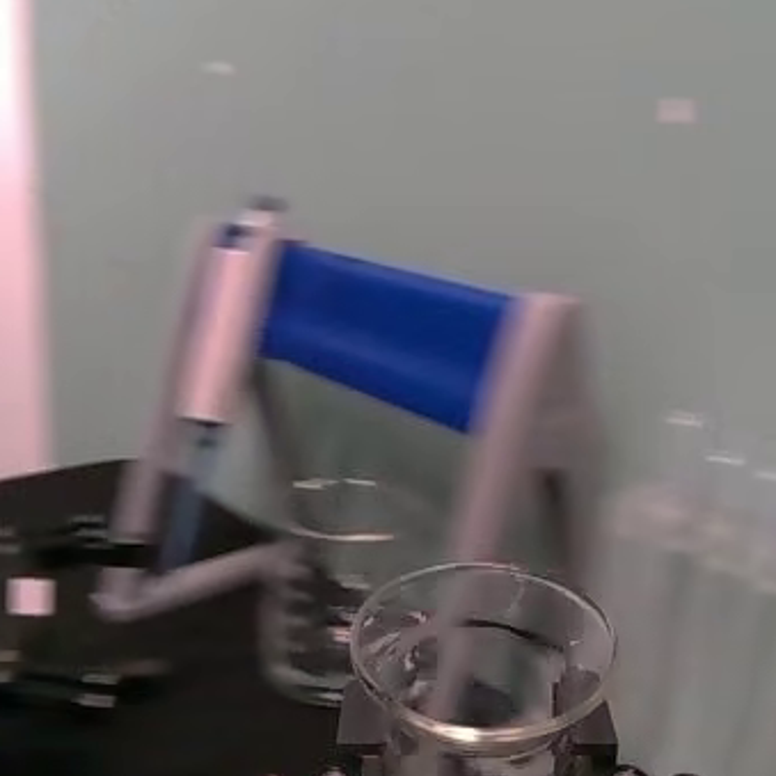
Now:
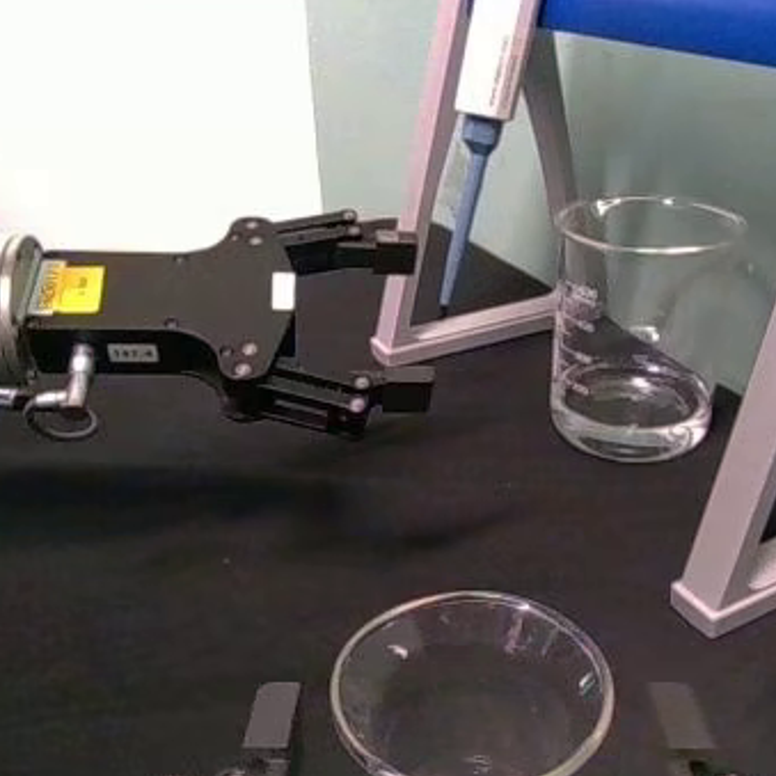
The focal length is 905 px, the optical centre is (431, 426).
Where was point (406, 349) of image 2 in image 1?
[143, 603]
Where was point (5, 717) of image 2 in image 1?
out of view
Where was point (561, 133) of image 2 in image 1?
[279, 418]
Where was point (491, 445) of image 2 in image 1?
[217, 699]
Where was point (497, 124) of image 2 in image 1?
[220, 425]
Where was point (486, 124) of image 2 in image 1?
[210, 426]
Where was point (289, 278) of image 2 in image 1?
[38, 584]
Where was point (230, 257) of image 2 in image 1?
out of view
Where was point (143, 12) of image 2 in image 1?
out of view
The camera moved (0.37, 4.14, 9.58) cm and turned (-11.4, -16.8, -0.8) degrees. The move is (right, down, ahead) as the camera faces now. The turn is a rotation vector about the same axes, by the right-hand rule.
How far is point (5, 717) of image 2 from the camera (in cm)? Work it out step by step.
Match in image 1: out of view, so can't triangulate
Depth ≈ 32.8 cm
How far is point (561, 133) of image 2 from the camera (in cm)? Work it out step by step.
Match in image 1: (279, 418)
Lens distortion: small
Without the rotation = (279, 418) rotated by (11.4, 16.8, 0.8) degrees = (548, 234)
Disparity in y = 234 − 133 = 101 px
Pixels from centre = 234 − 426 = -192 px
Depth = (focal length × move down − pixels from centre × move ahead) / disparity = (905 × 4.14 − (-192) × 9.58) / 101 = (3746.7 − (-1839.36)) / 101 = 5586.06 / 101 = 55.3 cm
